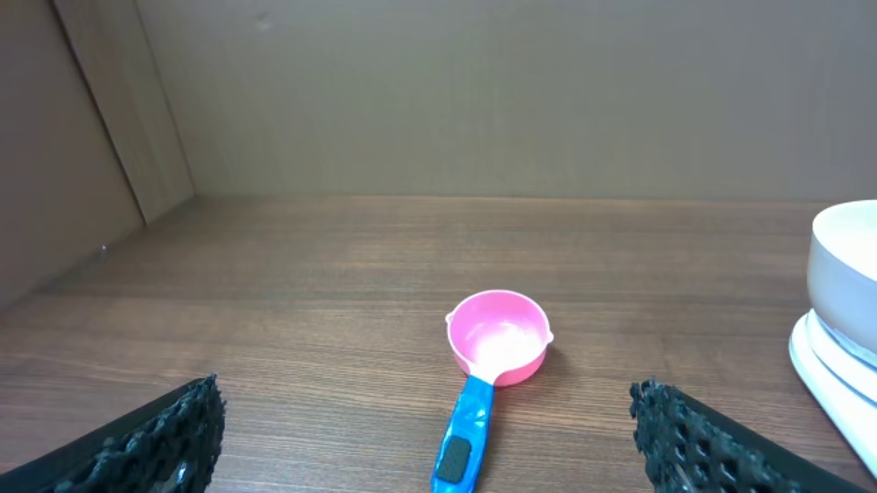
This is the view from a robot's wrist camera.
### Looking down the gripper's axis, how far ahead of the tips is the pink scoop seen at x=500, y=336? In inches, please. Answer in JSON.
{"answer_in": 8.4}

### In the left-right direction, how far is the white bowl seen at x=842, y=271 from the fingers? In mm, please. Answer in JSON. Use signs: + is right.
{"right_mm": 235}

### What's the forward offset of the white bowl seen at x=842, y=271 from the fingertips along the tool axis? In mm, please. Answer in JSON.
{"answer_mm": 154}

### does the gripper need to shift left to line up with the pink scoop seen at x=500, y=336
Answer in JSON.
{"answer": false}

